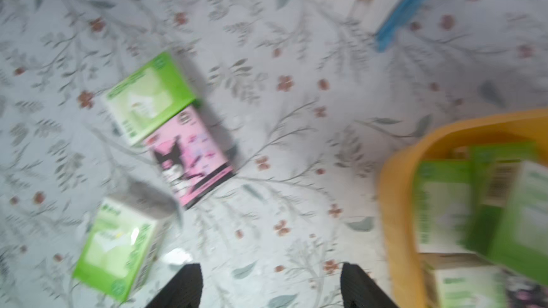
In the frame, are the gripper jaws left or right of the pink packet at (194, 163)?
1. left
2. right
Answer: 2
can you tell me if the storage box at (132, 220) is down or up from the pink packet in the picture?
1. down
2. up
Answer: 1
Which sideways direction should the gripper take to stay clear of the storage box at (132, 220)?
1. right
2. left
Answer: 1
